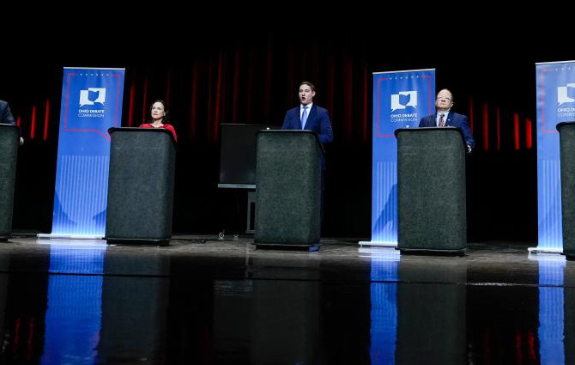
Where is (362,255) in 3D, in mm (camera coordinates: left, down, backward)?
(-541, 517, -4226)

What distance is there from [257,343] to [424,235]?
3479 millimetres

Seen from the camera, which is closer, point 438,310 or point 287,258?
point 438,310

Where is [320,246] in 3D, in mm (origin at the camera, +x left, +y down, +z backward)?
(-290, 550, -5108)

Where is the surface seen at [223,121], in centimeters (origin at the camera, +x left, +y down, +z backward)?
(79, -77, -731)

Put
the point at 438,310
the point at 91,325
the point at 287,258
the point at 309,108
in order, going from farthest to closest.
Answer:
1. the point at 309,108
2. the point at 287,258
3. the point at 438,310
4. the point at 91,325

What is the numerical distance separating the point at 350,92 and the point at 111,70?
2788 millimetres

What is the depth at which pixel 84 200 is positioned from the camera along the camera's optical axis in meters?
6.46

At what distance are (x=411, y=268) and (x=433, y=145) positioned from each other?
1.47 m

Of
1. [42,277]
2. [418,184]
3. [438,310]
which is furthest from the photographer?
[418,184]

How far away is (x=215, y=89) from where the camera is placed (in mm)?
7304

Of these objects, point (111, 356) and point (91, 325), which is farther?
point (91, 325)

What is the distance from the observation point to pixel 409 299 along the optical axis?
5.80 ft

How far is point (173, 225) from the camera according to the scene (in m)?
7.44

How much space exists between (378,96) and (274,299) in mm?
4651

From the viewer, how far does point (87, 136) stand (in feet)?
21.0

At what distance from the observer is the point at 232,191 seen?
739 centimetres

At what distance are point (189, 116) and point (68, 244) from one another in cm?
267

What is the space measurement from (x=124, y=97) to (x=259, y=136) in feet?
11.0

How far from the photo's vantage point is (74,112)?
640cm

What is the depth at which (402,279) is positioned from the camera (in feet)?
7.96

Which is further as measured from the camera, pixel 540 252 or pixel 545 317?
pixel 540 252

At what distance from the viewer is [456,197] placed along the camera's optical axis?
14.0 feet
